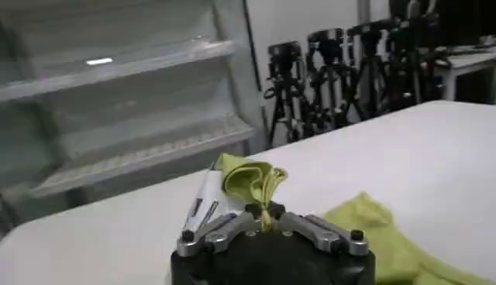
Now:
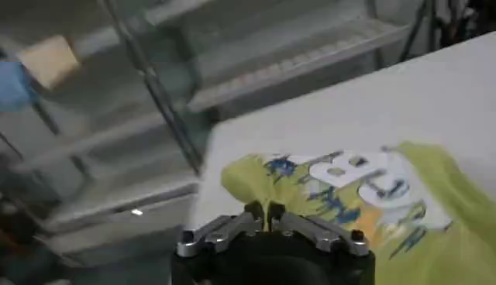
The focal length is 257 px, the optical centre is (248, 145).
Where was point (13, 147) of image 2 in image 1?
out of view
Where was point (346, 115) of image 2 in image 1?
[143, 219]
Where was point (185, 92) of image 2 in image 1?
[35, 174]
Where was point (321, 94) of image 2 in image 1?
[141, 192]
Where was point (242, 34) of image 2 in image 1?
[117, 118]
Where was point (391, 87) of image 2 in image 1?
[194, 191]
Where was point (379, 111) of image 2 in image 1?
[169, 216]
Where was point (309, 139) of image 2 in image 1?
[93, 247]
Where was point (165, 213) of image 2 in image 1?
out of view
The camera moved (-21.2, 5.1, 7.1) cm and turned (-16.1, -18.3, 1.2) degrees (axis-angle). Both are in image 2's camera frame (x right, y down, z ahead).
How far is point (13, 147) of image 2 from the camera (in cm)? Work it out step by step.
In image 1: out of view, so can't triangulate
Estimated depth: about 152.9 cm
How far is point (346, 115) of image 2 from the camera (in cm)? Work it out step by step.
In image 1: (143, 219)
Lens distortion: small
Without the rotation = (143, 219) rotated by (16.1, 18.3, -1.2) degrees = (234, 143)
Shift in x = 234 - 346 = -112 px
Pixels from centre = 234 - 248 = -14 px
Depth = (focal length * move right - pixels from centre * move ahead) / shift = (257 * (-21.2) - (-14) * 7.1) / (-112) = (-5448.4 - (-99.4)) / (-112) = -5349 / (-112) = 47.8 cm
